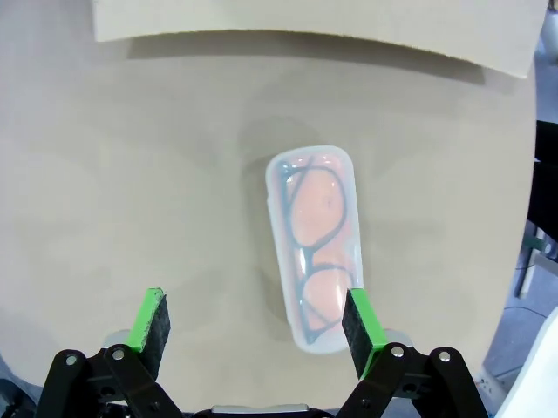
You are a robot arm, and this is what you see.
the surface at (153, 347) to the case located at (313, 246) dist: 162 millimeters.
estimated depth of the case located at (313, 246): 248 millimeters.
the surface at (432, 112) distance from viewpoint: 229 millimeters.
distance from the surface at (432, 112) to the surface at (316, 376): 266 millimeters.
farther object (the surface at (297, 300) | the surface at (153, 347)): The surface at (297, 300).
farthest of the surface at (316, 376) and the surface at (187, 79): The surface at (316, 376).
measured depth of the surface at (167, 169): 223 millimeters.
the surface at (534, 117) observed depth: 238 millimeters.
